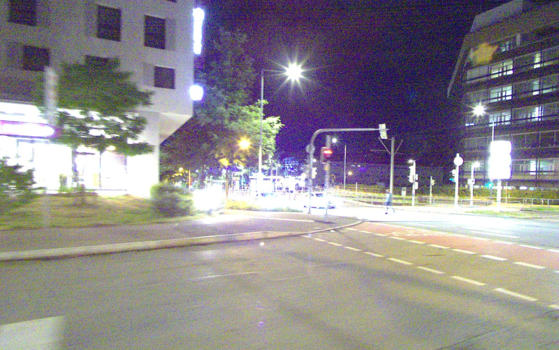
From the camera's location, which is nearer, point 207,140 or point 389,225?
point 389,225

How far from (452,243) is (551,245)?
2693 millimetres

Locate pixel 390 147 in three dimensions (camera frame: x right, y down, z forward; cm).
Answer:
(1249, -294, 3721)

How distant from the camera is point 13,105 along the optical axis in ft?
51.0

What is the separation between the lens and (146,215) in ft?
34.4

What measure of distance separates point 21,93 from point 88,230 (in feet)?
45.7

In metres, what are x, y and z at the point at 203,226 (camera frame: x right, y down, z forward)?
(-2.08, 1.35, 8.90)

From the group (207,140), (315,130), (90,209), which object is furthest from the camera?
(207,140)

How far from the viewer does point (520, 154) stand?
50.7 meters

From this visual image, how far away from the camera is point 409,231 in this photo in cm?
1069

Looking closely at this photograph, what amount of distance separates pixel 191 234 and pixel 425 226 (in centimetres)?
879

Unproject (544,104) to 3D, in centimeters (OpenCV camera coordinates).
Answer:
(3984, -1010, 4994)

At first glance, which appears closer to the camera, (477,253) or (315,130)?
(477,253)

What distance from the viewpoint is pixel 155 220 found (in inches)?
375

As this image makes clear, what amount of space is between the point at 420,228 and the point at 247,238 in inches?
255

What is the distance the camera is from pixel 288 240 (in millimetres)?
8383

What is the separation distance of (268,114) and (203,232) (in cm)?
2544

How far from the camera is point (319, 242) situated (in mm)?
8310

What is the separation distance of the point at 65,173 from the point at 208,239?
13.2 meters

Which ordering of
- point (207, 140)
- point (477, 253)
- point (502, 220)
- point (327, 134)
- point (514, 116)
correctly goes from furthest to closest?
point (514, 116), point (207, 140), point (502, 220), point (327, 134), point (477, 253)

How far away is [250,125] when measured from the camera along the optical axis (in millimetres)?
28796

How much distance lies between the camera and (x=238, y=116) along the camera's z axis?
99.6ft

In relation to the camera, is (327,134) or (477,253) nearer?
(477,253)
